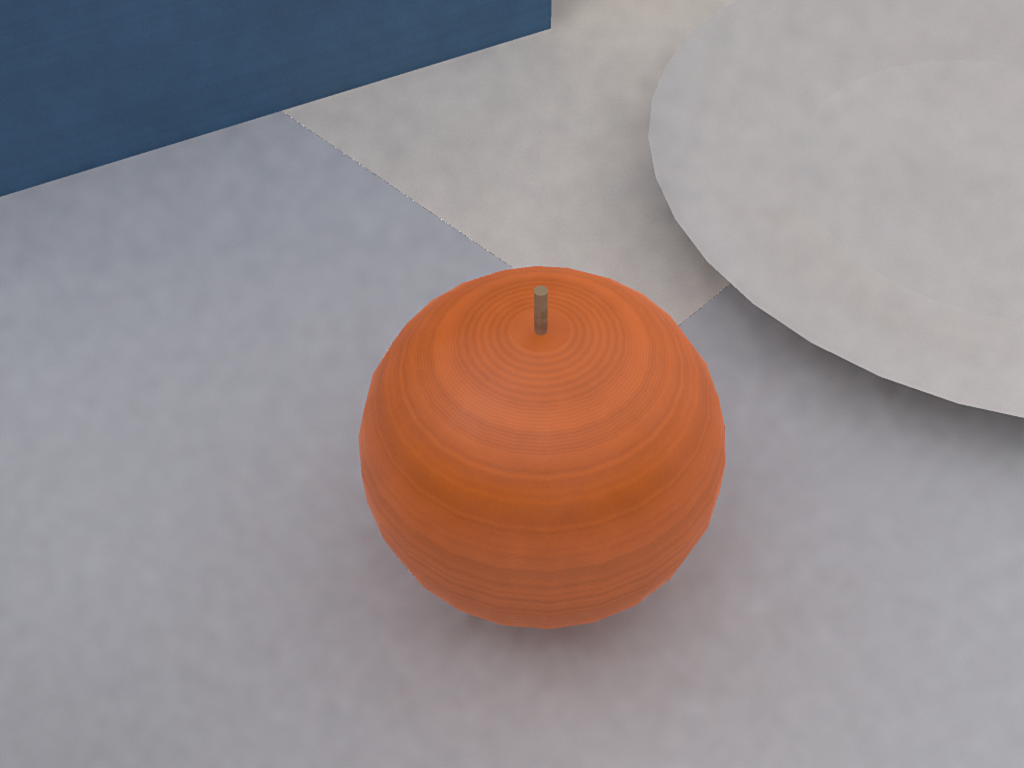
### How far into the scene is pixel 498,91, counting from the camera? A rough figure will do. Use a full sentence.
The camera sees pixel 498,91 at a depth of 37cm.

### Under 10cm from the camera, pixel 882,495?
nope

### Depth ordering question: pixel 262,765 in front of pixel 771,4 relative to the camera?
yep

